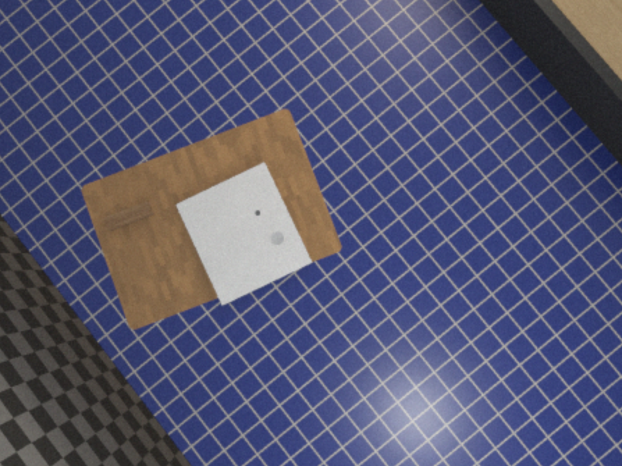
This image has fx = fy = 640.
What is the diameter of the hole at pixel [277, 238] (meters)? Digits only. 0.02
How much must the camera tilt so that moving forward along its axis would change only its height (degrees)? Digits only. 3
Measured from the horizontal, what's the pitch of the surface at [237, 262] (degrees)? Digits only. 0
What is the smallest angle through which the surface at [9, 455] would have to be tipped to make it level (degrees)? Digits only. 90
